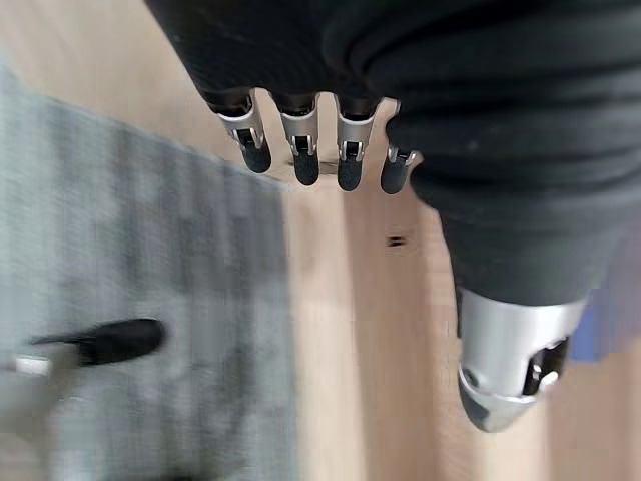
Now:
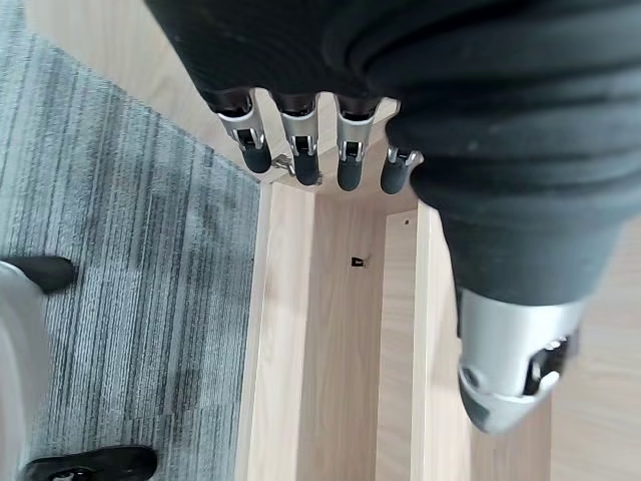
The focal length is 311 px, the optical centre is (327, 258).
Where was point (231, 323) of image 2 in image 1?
[278, 326]
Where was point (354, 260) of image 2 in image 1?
[392, 239]
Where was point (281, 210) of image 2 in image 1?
[307, 209]
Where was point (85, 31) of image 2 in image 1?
[75, 75]
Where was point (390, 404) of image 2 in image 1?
[449, 384]
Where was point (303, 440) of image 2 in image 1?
[367, 429]
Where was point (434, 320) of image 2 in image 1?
hidden
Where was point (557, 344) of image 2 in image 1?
on the gripper
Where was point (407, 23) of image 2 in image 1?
on the gripper
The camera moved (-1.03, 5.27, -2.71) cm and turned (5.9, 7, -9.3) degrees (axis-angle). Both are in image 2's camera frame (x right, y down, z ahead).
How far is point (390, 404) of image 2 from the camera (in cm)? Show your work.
Match in image 1: (449, 384)
Lens distortion: small
With the camera's turn undone = (449, 384) rotated by (-5.9, -7, 9.3) degrees = (388, 433)
Shift in y = 433 − 404 = 29 px
Pixels from centre = 433 − 258 = 175 px
Depth = (focal length × move down − pixels from centre × move ahead) ÷ shift = (311 × 5.27 − 175 × (-2.71)) ÷ 29 = (1638.97 − (-474.25)) ÷ 29 = 2113.22 ÷ 29 = 72.9 cm
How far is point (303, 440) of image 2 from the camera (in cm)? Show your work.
Match in image 1: (367, 429)
Lens distortion: small
With the camera's turn undone = (367, 429) rotated by (-5.9, -7, 9.3) degrees = (298, 474)
Shift in y = 474 − 440 = 34 px
Pixels from centre = 474 − 258 = 216 px
Depth = (focal length × move down − pixels from centre × move ahead) ÷ shift = (311 × 5.27 − 216 × (-2.71)) ÷ 34 = (1638.97 − (-585.36)) ÷ 34 = 2224.33 ÷ 34 = 65.4 cm
